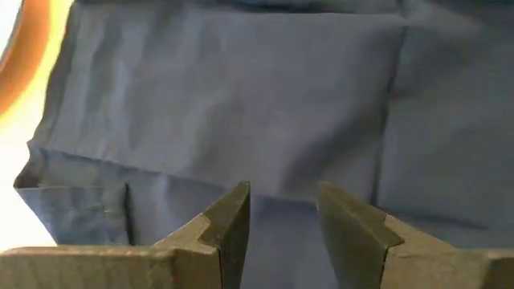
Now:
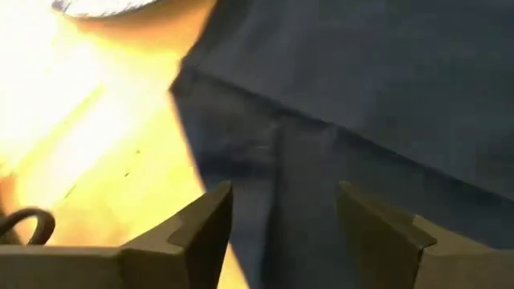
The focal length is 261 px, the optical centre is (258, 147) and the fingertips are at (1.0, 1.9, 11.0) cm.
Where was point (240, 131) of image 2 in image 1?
[87, 202]
